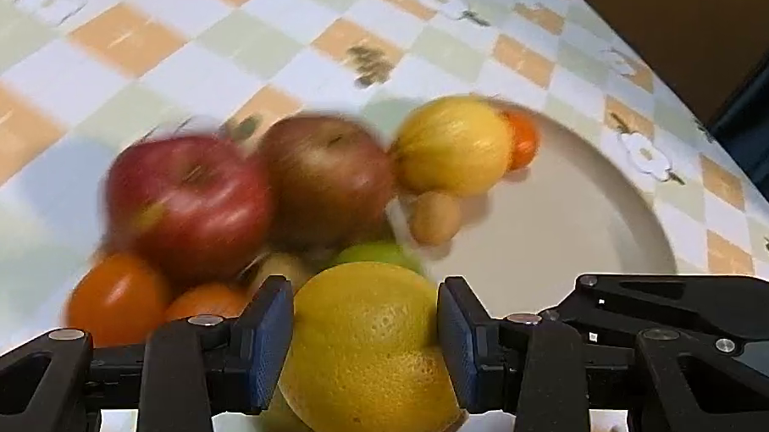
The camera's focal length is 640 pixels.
Between the red apple at pixel (188, 203) and the small tan fruit at pixel (433, 222), the tinier object in reality is the small tan fruit.
In this photo, the way the small tan fruit at pixel (433, 222) must go, left or right, to reach the red apple at pixel (188, 203) is left.
